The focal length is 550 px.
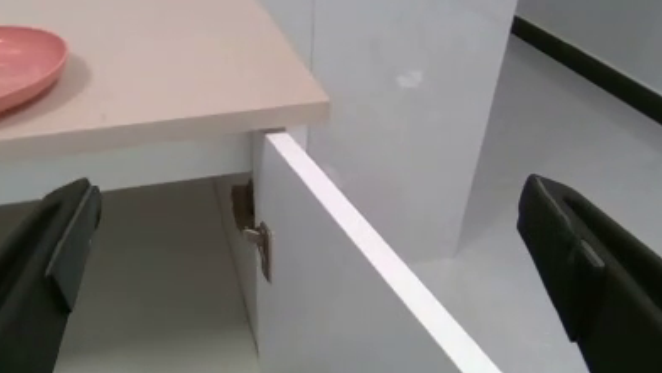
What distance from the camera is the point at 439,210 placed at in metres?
1.412

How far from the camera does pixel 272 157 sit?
0.410 meters

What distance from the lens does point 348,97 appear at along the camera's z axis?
3.790 feet

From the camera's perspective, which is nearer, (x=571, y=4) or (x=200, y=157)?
(x=200, y=157)

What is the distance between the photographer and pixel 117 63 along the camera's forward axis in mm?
459

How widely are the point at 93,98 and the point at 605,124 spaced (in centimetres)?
174.8

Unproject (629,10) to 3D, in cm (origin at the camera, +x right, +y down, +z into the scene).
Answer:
(93.4, -55.5, 185.3)

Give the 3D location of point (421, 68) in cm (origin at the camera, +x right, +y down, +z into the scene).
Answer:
(18.0, -24.3, 116.7)

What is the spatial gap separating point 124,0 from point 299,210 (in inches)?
14.61

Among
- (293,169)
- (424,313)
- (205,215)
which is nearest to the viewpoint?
(424,313)

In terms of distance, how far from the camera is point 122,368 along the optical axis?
619mm

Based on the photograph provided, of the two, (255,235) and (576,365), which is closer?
(255,235)

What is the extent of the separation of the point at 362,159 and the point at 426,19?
0.328 meters

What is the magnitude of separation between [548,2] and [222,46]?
78.11 inches

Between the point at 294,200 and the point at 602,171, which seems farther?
the point at 602,171

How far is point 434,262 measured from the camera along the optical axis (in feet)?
4.398

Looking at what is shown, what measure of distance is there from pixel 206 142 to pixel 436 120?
90.6 cm

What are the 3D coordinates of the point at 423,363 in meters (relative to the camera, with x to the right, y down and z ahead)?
(0.046, 0.092, 0.287)

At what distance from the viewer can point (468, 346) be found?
0.888 feet

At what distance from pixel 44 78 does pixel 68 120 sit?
45mm

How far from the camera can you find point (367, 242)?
1.065 ft

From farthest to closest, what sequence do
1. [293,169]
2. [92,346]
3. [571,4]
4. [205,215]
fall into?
[571,4]
[205,215]
[92,346]
[293,169]

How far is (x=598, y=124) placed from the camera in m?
1.809
